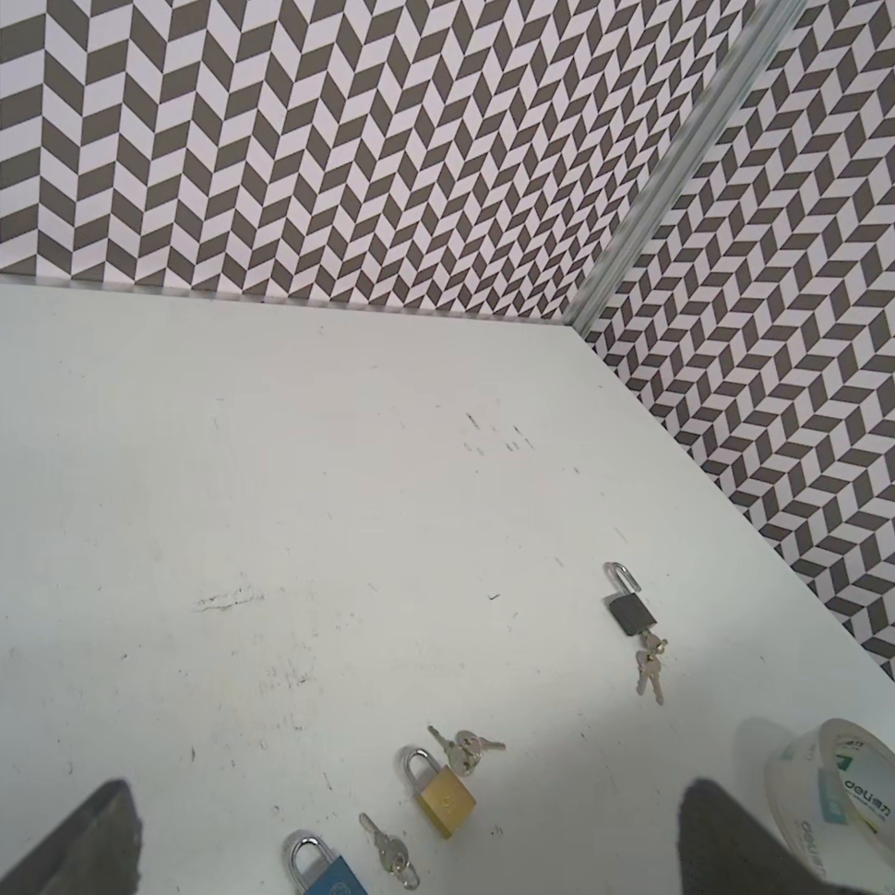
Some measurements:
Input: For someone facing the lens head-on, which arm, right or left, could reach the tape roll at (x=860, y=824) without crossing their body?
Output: left
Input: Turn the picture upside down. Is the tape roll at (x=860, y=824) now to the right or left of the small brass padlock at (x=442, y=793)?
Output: left
